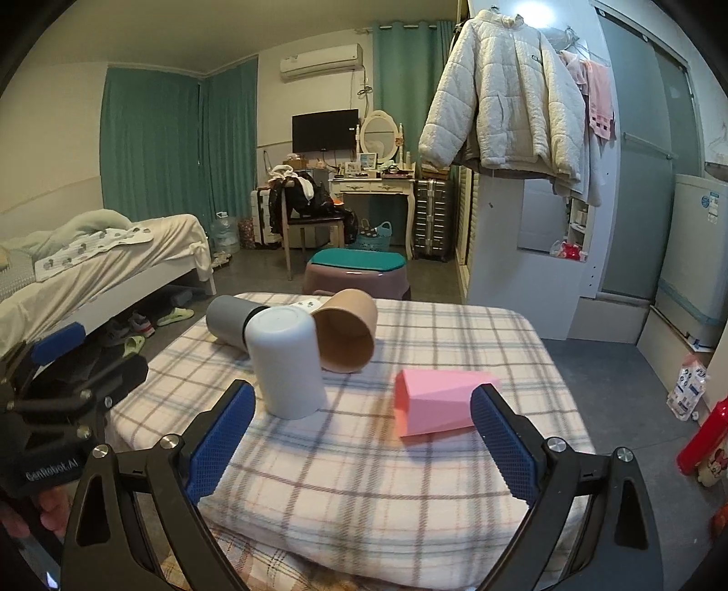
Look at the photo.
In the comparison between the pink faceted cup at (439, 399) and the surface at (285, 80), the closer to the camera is the pink faceted cup at (439, 399).
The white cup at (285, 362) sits 241 mm from the camera.
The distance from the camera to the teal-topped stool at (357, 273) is 818 mm.
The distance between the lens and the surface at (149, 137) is 2058 mm.
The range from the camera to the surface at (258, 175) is 2915 mm.
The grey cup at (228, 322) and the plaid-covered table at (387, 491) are 287 mm apart.
